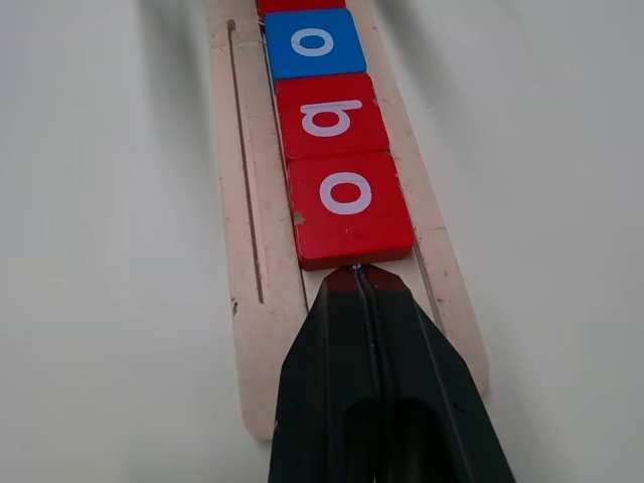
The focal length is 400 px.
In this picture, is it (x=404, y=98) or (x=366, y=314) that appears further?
(x=404, y=98)

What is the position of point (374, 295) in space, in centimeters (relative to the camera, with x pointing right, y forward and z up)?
(1.1, 7.8, -1.1)

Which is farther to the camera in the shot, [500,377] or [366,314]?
[500,377]

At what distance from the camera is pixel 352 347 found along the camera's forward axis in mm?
65

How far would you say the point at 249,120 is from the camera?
0.387 feet

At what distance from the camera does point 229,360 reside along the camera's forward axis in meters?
0.100

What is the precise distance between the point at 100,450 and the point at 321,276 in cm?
6.6

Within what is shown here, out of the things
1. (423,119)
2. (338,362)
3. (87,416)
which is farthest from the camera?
(423,119)

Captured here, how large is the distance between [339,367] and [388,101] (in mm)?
90

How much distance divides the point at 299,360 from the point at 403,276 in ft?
0.142

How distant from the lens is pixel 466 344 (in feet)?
0.310

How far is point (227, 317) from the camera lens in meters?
0.105

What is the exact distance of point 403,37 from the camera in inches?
5.82

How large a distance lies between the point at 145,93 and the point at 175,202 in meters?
0.046

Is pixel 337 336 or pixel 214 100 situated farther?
pixel 214 100

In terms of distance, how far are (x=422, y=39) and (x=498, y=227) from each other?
79 millimetres

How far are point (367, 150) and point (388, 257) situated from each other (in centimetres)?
3.0

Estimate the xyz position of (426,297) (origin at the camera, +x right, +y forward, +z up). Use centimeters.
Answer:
(2.7, 10.0, -1.4)

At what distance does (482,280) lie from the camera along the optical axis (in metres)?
0.110

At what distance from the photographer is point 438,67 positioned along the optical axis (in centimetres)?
14.3

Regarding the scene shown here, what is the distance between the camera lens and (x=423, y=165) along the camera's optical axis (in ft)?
0.377

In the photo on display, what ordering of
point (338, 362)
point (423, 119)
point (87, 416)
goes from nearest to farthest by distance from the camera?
point (338, 362)
point (87, 416)
point (423, 119)

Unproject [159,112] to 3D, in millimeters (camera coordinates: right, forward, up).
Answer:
(-53, 132, 43)
